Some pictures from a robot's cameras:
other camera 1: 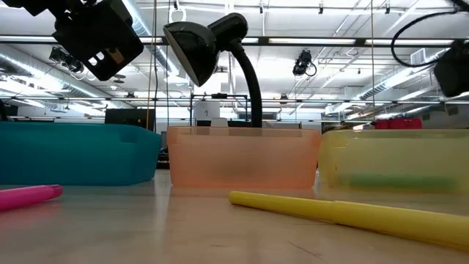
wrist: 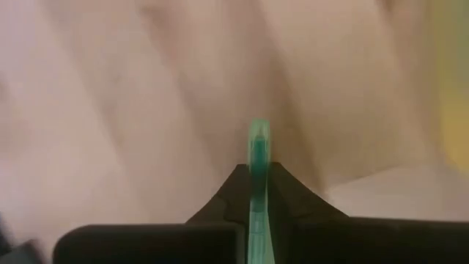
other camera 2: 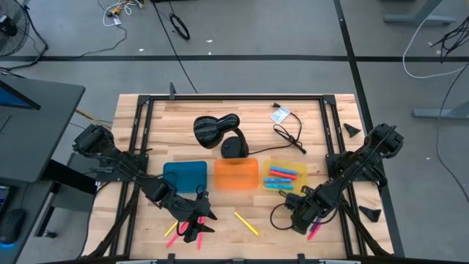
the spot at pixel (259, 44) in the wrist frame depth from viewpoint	10.7 centimetres
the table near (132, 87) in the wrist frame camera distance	12.1 centimetres
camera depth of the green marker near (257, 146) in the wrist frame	11.2 centimetres
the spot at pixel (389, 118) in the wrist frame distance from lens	10.4 centimetres
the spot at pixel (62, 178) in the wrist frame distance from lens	14.1 centimetres
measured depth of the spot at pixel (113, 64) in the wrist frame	12.0 centimetres
